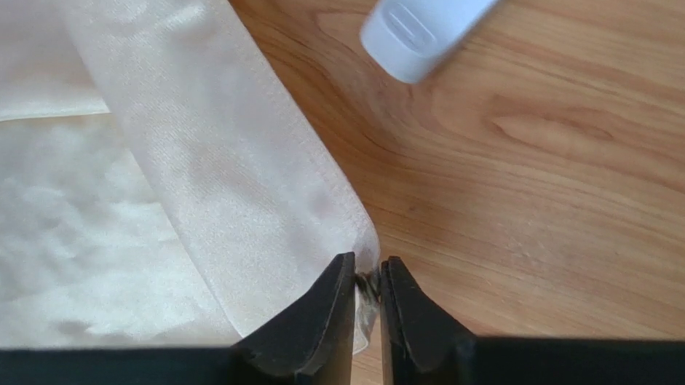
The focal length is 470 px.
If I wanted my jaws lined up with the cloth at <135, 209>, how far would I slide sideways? 10.9 centimeters to the left
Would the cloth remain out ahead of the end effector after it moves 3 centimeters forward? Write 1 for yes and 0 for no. 1
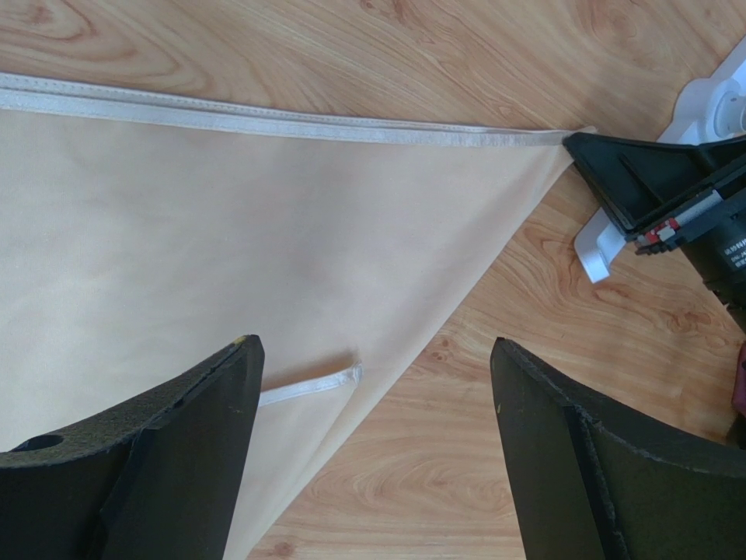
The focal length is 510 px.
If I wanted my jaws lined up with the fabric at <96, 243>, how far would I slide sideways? 13.5 centimeters to the left
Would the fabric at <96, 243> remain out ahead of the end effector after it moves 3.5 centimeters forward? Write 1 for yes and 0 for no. 1
